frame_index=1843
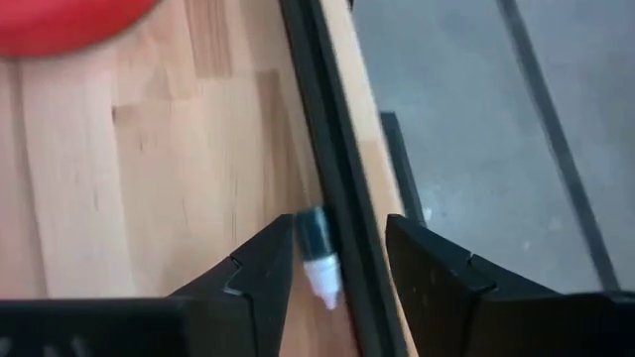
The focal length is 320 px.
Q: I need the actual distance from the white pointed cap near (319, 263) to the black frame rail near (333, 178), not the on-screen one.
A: approx 4.2 centimeters
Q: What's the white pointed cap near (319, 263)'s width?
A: Close to 1.4 centimeters.
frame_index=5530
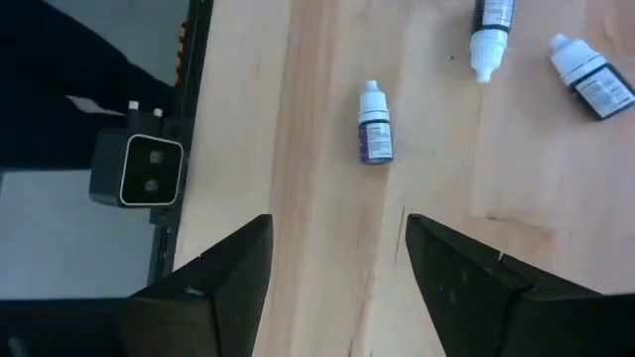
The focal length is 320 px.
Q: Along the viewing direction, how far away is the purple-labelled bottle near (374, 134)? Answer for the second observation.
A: I'd estimate 17.9 centimeters.
